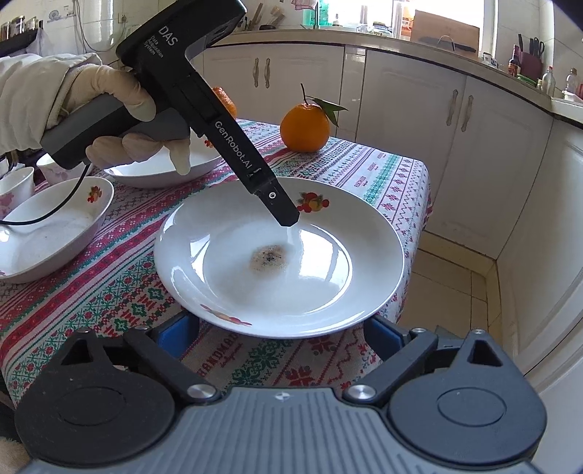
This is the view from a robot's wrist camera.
Query: Of the point at (402, 269) and the plate at (279, 251), which has the smaller depth? Reply in plain English.
Result: The point at (402, 269) is the nearer one.
Query: When you look at this picture and think about how far things are from the camera, which would you say is nearer, the point at (153, 289) or the cloth-covered counter at (379, 174)? Reply in plain English.
Result: The closer one is the point at (153, 289).
Query: I'm wondering how far the cloth-covered counter at (379, 174) is from the plate at (279, 251). I need it in inches. Reply in plain English.
Result: That's roughly 10.2 inches.
Query: Compute the depth of the point at (353, 196) in camera coordinates. I need it in inches. Reply in plain English.
Result: Looks like 9.3 inches.
Query: From where this photo was taken, how far away is the point at (282, 202), in inches? Reply in plain English.
Result: 7.3 inches or so.
Query: How much distance separates the camera from the point at (298, 59), in inches? Reply in plain English.
Result: Looks like 36.2 inches.
Query: Depth reading at the point at (298, 124), in inches? Reply in plain English.
Result: The camera is 15.1 inches from the point at (298, 124).
Query: Tell me the distance from the camera to the point at (217, 208). I need it in inches. Reply in plain English.
Result: The point at (217, 208) sits about 8.8 inches away.
